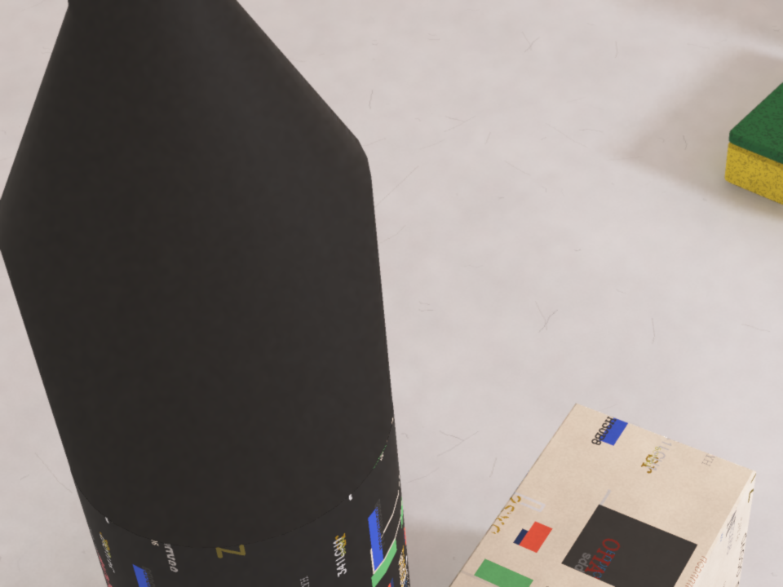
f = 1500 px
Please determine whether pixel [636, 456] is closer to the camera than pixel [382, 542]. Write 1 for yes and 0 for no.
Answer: 0
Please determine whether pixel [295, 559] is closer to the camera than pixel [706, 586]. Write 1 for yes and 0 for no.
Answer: 1
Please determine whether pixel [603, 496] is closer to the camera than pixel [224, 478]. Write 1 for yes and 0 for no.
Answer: 0
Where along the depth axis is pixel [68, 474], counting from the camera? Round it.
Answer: 24 in
